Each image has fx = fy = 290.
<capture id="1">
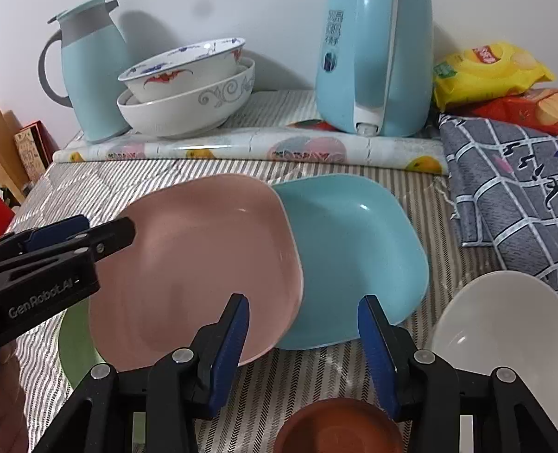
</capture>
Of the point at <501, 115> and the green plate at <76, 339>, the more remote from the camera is the point at <501, 115>.
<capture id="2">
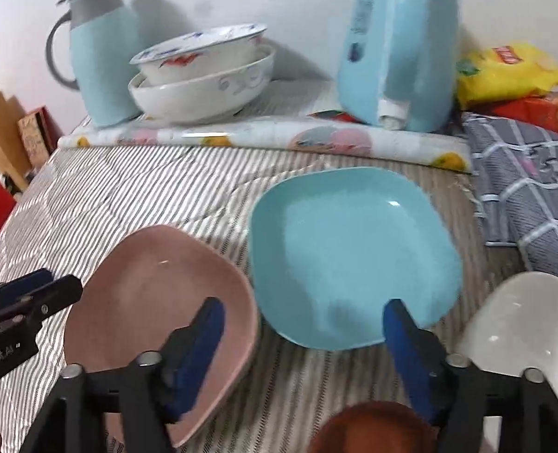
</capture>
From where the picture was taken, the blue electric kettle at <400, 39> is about 17cm away.
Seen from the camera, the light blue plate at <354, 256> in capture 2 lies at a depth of 21cm.
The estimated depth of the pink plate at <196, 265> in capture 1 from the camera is 19cm.
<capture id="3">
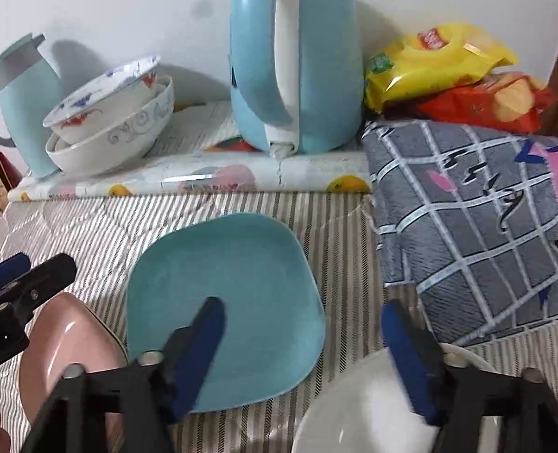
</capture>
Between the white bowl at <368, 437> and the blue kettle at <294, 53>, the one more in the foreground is the white bowl.
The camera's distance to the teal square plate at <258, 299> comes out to 21cm.
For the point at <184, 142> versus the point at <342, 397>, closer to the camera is the point at <342, 397>.
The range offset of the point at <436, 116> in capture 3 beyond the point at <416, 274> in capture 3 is 10cm.
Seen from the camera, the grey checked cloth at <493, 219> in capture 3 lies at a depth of 18cm.
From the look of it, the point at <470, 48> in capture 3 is 20cm from the camera.
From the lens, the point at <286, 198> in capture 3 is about 27cm away.
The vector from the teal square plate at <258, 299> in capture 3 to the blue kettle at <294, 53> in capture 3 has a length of 20cm.
